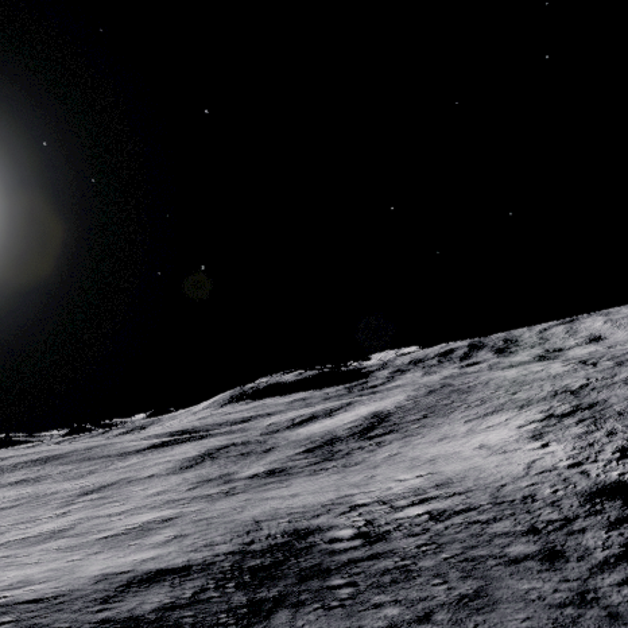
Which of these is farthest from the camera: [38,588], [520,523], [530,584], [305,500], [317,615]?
[305,500]

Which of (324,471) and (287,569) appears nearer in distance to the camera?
(287,569)

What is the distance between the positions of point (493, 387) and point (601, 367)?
11692 mm

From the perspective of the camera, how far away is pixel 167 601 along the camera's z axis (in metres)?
12.7

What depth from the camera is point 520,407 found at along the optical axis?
42.2 metres

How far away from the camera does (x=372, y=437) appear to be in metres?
42.3

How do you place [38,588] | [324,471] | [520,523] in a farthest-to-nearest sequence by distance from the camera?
[324,471]
[520,523]
[38,588]

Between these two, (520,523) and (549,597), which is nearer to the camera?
(549,597)

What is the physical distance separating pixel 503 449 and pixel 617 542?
48.0 ft

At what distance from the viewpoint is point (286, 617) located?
11.6 metres

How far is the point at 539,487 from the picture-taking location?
67.3ft

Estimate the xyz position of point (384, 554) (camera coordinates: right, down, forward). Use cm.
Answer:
(233, 835, 1530)

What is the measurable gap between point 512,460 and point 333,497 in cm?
1057

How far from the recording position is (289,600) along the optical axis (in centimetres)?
1256

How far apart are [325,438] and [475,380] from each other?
31793 millimetres

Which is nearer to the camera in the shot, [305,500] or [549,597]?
[549,597]

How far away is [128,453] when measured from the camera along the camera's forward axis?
202ft

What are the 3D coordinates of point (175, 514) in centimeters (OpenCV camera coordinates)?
(-773, 1113, 2327)

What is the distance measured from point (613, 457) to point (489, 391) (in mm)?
31014

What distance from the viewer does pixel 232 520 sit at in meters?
20.8

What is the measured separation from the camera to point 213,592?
13.3m

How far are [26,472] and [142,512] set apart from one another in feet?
148

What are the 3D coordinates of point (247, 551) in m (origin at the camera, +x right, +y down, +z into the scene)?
(-2.67, 9.24, 16.58)
